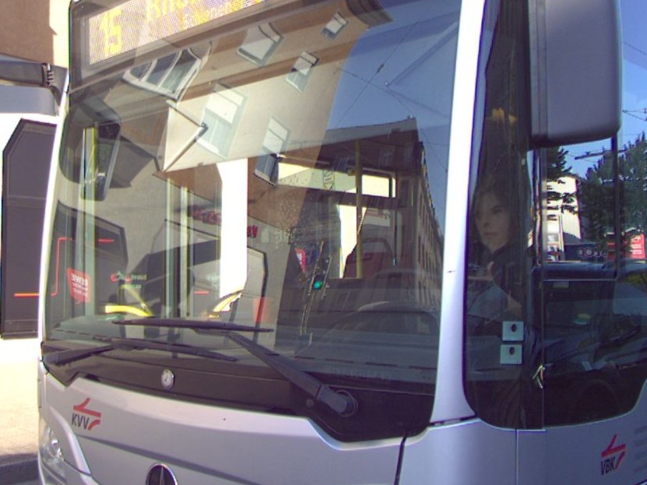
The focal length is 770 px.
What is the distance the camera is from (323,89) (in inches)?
119

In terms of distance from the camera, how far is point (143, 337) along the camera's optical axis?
3.14 metres

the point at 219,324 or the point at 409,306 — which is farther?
the point at 219,324

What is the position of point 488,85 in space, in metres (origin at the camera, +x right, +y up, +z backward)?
(0.47, 0.45, -2.49)

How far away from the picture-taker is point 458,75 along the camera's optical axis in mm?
2525

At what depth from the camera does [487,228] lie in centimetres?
243

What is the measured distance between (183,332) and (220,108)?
96cm

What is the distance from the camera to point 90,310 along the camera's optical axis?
3.91 m

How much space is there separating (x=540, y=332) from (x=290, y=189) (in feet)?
4.14

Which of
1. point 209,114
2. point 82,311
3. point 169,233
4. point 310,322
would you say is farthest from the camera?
point 169,233

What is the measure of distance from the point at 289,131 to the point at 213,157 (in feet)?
1.30

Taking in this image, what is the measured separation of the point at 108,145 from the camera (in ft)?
12.8

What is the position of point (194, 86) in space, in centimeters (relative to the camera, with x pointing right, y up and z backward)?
(-56, 66, -336)

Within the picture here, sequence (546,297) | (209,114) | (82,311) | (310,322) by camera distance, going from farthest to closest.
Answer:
(82,311) → (209,114) → (310,322) → (546,297)

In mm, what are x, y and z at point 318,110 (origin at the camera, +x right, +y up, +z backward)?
(-28, 485, -3030)

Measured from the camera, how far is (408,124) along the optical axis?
2.74m

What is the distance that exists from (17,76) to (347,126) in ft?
6.09

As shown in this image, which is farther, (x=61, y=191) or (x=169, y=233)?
(x=169, y=233)

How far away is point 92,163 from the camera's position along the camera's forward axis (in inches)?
159

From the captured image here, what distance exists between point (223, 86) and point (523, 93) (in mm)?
1243

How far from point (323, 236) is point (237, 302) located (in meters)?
0.57

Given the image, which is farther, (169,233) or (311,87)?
(169,233)

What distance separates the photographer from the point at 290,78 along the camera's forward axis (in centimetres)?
313
